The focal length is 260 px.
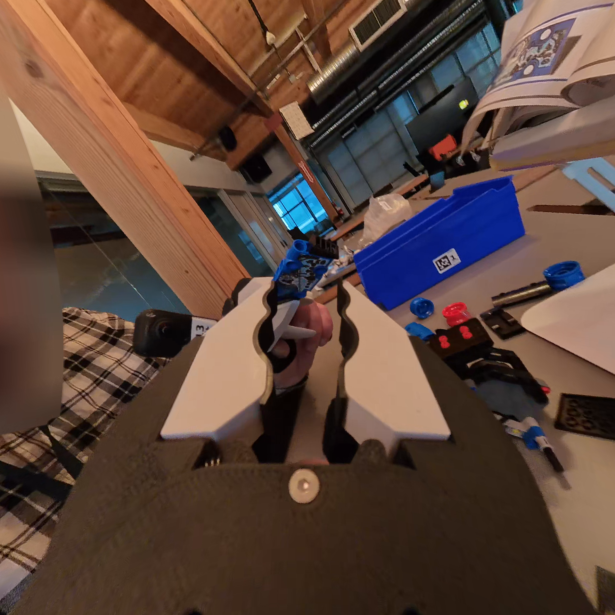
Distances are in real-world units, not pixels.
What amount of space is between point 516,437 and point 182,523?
9.53 inches

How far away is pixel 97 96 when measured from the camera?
0.71 m

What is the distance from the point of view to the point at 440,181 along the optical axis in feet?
4.21

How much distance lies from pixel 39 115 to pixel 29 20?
0.20m

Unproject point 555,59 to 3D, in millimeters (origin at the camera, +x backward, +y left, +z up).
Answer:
(-144, -138, 138)

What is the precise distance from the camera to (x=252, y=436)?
7.1 centimetres

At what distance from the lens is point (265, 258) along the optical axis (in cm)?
478.8

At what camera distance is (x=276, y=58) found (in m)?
3.89

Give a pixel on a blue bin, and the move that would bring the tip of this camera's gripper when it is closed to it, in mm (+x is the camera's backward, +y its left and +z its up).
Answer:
[439,246], offset (-304, -233, 93)

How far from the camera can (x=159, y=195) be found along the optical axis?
0.72 m

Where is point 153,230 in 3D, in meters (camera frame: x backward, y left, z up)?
(-0.750, 0.446, 0.224)

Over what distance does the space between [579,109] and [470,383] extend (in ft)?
0.57

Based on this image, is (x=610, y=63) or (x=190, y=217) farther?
(x=190, y=217)

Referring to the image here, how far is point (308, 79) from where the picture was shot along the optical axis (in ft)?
13.10

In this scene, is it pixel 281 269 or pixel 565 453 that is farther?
pixel 565 453

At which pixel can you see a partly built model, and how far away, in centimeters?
(492,366), 18.1 centimeters

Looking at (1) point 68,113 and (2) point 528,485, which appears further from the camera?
(1) point 68,113

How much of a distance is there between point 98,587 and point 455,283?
50.7 centimetres

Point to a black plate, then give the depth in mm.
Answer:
(586, 416), 178 mm

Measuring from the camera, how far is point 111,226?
7.256ft
